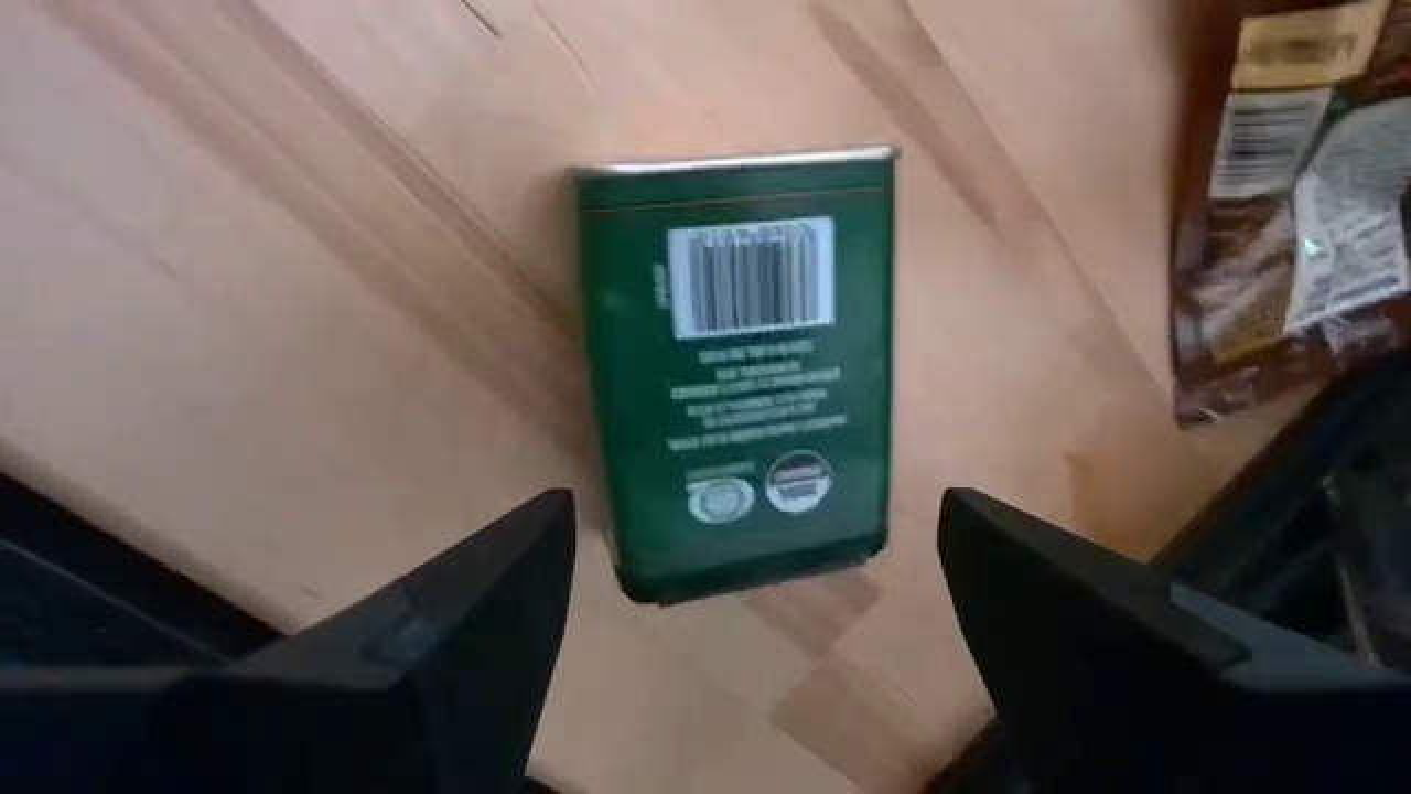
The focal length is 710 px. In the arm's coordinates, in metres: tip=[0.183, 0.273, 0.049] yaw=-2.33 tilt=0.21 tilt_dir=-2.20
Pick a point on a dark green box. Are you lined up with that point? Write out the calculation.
Dark green box: pixel (739, 365)
Spot straight below the gripper: (737, 455)
Error right in the picture ≈ 0.000 m
Error up in the picture ≈ 0.017 m
Picture right, in the arm's axes = (cos(yaw), sin(yaw)) = (cos(-2.33), sin(-2.33)) = (-0.688, -0.725)
Picture up, in the arm's axes = (-sin(yaw), cos(yaw)) = (0.725, -0.688)
Move = error right × picture right + error up × picture up = 0.000 × (-0.688, -0.725) + 0.017 × (0.725, -0.688) = (0.012, -0.012) m
Target = tip + move = (0.183, 0.273) + (0.012, -0.012) = (0.195, 0.261) m
Length of the move = √(0.012² + (-0.012)²) = 0.017 m
Lined up (within 0.02 m)? 0.017 < 0.02, so yes
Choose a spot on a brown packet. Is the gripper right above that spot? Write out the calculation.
Brown packet: pixel (1299, 201)
Spot straight below the gripper: (737, 455)
Error right in the picture ≈ 0.145 m
Error up in the picture ≈ 0.043 m
Picture right, in the arm's axes = (cos(yaw), sin(yaw)) = (cos(-2.33), sin(-2.33)) = (-0.688, -0.725)
Picture up, in the arm's axes = (-sin(yaw), cos(yaw)) = (0.725, -0.688)
Move = error right × picture right + error up × picture up = 0.145 × (-0.688, -0.725) + 0.043 × (0.725, -0.688) = (-0.069, -0.135) m
Target = tip + move = (0.183, 0.273) + (-0.069, -0.135) = (0.114, 0.138) m
Length of the move = √((-0.069)² + (-0.135)²) = 0.152 m
Lined up (within 0.02 m)? 0.152 ≥ 0.02, so no
